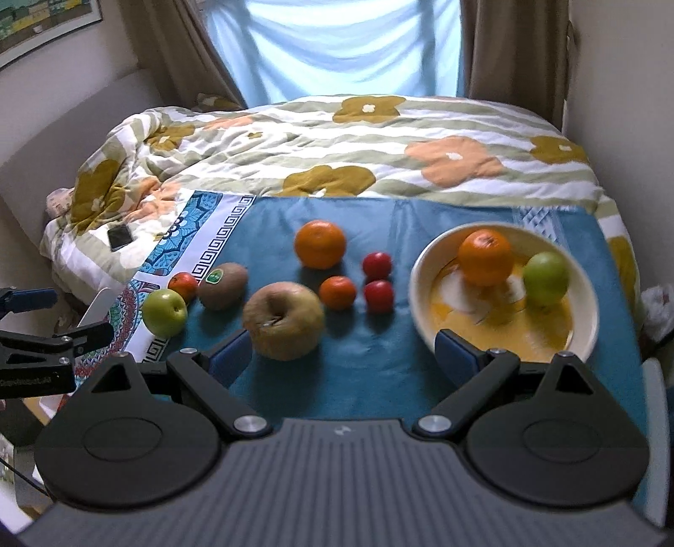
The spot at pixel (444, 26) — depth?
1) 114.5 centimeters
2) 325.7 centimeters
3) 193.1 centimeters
1)
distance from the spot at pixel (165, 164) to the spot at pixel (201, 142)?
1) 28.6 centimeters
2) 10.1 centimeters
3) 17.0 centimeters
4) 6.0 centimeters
3)
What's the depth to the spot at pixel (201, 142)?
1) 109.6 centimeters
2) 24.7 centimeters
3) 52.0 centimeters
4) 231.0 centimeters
1)
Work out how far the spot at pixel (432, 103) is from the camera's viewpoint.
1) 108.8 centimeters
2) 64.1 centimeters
1)
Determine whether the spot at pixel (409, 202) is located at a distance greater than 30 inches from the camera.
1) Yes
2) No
2)
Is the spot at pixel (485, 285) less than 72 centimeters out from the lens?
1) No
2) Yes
2)
